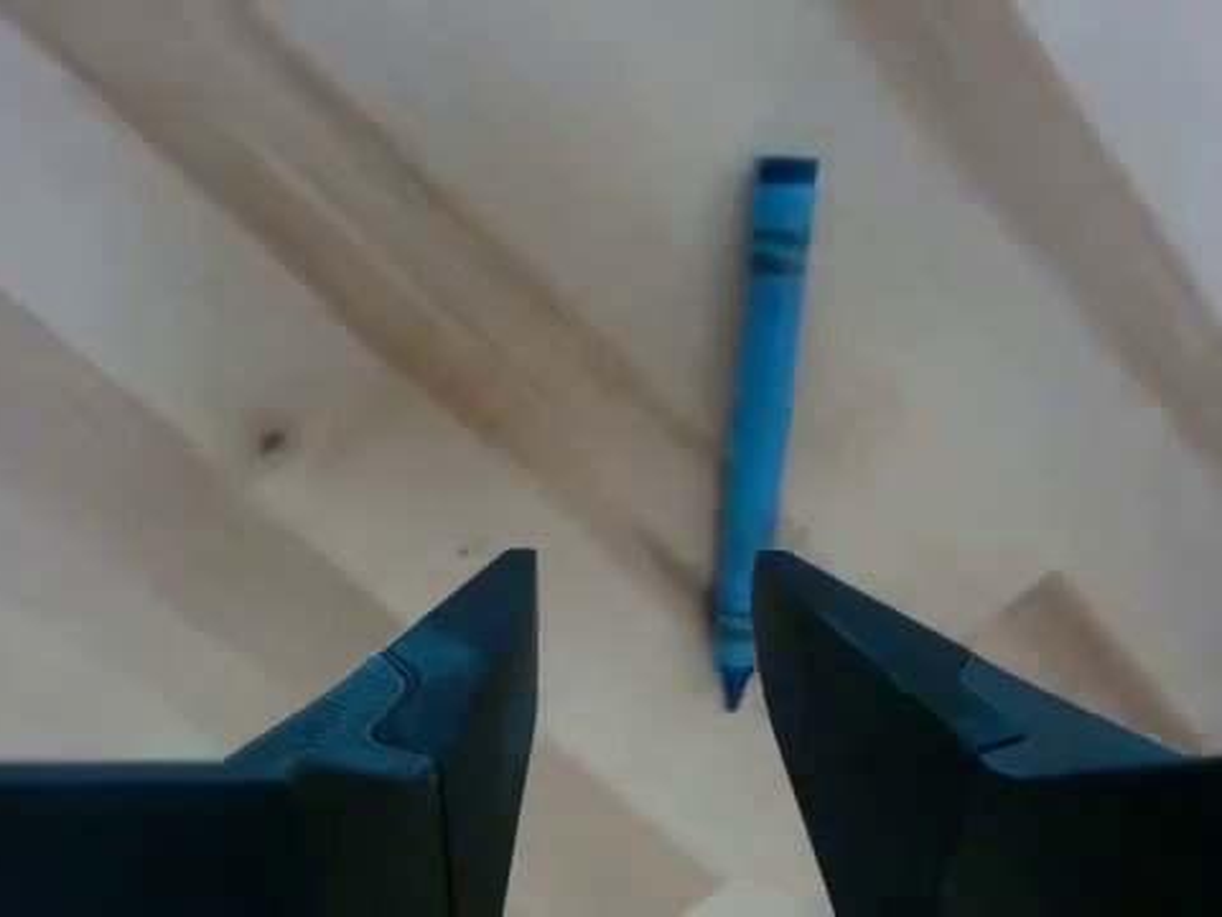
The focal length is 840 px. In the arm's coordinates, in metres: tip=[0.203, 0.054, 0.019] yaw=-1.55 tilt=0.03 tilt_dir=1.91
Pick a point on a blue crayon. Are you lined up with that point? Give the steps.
Blue crayon: pixel (757, 413)
Spot straight below the gripper: (662, 505)
Error right in the picture ≈ 0.014 m
Error up in the picture ≈ 0.016 m
Picture right, in the arm's axes = (cos(yaw), sin(yaw)) = (cos(-1.55), sin(-1.55)) = (0.021, -1.000)
Picture up, in the arm's axes = (-sin(yaw), cos(yaw)) = (1.000, 0.021)
Move = error right · picture right + error up · picture up = 0.014 · (0.021, -1.000) + 0.016 · (1.000, 0.021) = (0.016, -0.014) m
Target = tip + move = (0.203, 0.054) + (0.016, -0.014) = (0.219, 0.040) m
Length of the move = √(0.016² + (-0.014)²) = 0.021 m
Lined up (within 0.02 m)? 0.021 ≥ 0.02, so no
